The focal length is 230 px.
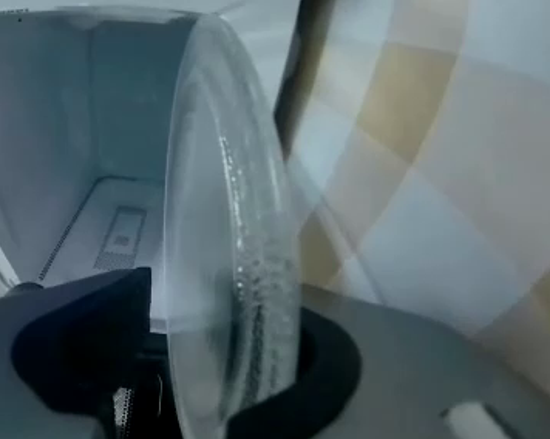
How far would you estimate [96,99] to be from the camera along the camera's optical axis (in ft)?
0.820

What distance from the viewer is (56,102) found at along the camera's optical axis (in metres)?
0.174

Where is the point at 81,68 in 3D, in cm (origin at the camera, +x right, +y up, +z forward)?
(-25.8, 20.2, 19.9)

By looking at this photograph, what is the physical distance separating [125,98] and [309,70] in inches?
12.15

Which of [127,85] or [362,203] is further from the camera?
[127,85]

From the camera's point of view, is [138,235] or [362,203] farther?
[138,235]

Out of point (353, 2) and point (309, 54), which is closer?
point (353, 2)

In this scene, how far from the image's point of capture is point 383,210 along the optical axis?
2.97 inches

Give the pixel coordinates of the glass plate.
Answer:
(235, 215)

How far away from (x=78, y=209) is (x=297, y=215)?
0.342m

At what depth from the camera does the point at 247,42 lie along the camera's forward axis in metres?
0.081

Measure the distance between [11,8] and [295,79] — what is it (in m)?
0.157

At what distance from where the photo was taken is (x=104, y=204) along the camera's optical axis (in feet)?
1.060

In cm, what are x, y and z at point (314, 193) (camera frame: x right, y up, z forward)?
(1.8, 1.1, 11.3)

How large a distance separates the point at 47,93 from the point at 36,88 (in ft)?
0.092

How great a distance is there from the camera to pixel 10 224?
0.425 ft

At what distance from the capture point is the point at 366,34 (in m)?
0.072

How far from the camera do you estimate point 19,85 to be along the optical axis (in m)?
0.098
